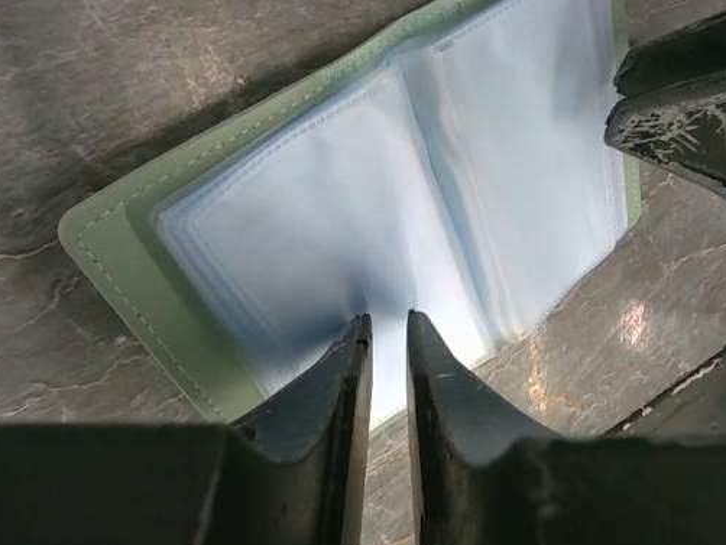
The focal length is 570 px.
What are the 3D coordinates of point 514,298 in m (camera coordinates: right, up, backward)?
(0.046, -0.008, -0.170)

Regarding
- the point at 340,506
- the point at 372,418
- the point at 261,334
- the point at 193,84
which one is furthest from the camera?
the point at 372,418

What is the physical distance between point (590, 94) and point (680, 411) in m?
0.207

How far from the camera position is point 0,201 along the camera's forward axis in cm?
10.4

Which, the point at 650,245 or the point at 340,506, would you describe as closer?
the point at 340,506

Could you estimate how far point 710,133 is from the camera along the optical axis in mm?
128

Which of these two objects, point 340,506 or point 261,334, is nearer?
point 340,506

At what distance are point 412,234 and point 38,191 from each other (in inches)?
3.19

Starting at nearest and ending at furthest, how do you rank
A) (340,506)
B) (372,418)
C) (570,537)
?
(570,537), (340,506), (372,418)

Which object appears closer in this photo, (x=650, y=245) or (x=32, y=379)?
(x=32, y=379)

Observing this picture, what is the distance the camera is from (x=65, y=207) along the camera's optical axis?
0.360ft

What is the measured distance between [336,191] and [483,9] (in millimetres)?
59

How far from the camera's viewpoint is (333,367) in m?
0.107

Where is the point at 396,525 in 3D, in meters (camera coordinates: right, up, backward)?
(0.012, -0.088, -0.199)

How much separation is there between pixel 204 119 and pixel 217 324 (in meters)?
0.045

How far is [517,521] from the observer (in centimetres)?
3.8

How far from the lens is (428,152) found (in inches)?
5.44

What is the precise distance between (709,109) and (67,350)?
0.491ft

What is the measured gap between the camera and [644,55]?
0.485 ft

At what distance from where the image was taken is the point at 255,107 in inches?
4.66

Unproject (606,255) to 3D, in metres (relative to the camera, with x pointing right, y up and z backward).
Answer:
(0.084, 0.006, -0.190)

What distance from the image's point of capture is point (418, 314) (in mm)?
145

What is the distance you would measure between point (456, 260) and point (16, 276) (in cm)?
10.2
